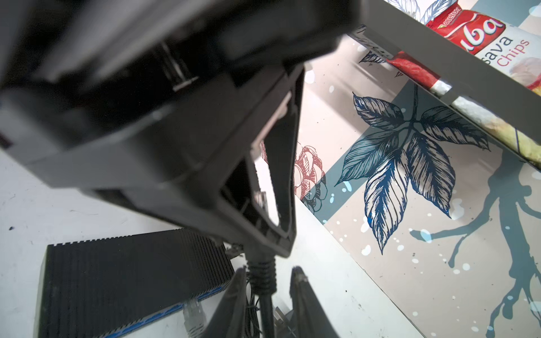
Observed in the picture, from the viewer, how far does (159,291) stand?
0.15 m

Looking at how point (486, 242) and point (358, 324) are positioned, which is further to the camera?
point (486, 242)

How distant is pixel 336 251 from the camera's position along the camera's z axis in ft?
1.43

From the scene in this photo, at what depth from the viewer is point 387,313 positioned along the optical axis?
15.09 inches

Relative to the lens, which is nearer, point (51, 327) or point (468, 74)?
point (51, 327)

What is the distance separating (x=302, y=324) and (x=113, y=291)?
0.492 ft

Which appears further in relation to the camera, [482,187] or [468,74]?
[482,187]

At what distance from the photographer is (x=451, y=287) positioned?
0.42m

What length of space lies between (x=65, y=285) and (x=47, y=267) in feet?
0.05

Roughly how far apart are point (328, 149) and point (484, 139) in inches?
12.16

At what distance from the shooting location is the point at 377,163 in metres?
0.47

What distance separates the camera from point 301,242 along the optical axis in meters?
0.37

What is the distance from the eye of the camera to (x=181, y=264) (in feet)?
0.59

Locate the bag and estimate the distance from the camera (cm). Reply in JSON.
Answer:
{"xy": [482, 35], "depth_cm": 29.8}

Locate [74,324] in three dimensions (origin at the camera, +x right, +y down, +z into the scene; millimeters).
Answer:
(-120, 91, 117)

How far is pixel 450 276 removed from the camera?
1.383 feet

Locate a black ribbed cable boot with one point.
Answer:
[261, 281]

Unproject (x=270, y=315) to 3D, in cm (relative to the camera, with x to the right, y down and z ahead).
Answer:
(0.1, 5.9, 8.1)

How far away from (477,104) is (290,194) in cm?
35.2
